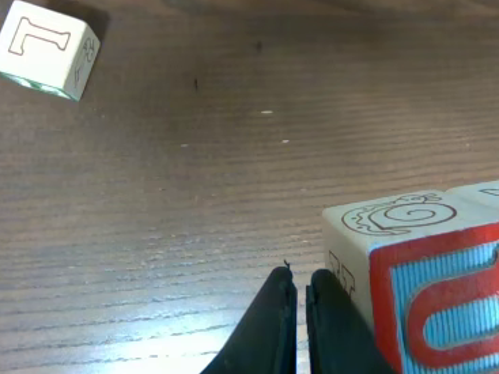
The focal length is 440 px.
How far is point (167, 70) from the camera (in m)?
0.218
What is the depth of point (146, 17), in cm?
21.8
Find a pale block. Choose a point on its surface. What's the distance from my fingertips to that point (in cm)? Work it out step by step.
Where the fingertips would meet: pixel (298, 292), depth: about 9.5 cm
Pale block: pixel (48, 45), depth: about 17.9 cm
Forward = object depth - fingertip depth = 17.9 - 9.5 = 8.4 cm
Right of the fingertips: about -10.3 cm
Down from the fingertips: about -7.1 cm
Total distance = sqrt(forward^2 + right^2 + down^2) = sqrt(8.4^2 + (-10.3)^2 + (-7.1)^2) = 15.1 cm
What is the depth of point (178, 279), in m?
0.208
